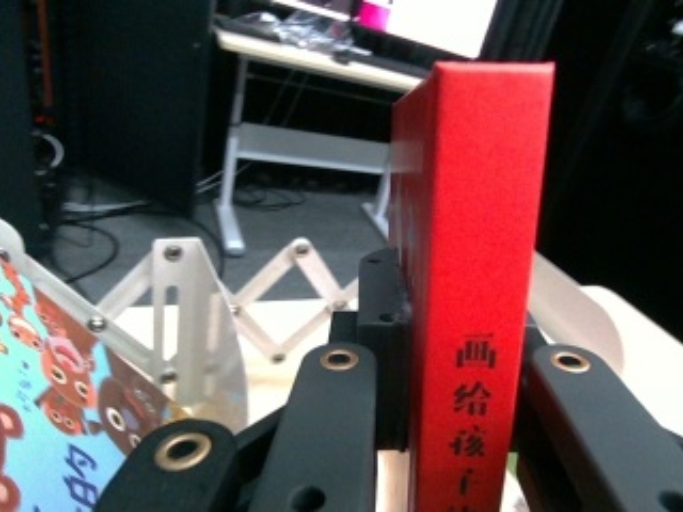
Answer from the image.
distance the point at <216, 26> and the point at <9, 71>
I need it in metres. Roughly is fine.
Approximately 0.6 m

In this image, which is closer: the point at <9, 71> or the point at <184, 30>?
The point at <9, 71>

nearer the camera? the point at <216, 26> or the point at <434, 331>
The point at <434, 331>

Depth to the point at <107, 338>, please. I need it in metres. Roughly is fine.
Approximately 0.3 m

is the point at <235, 274> nearer to camera compared to the point at <84, 176>
Yes

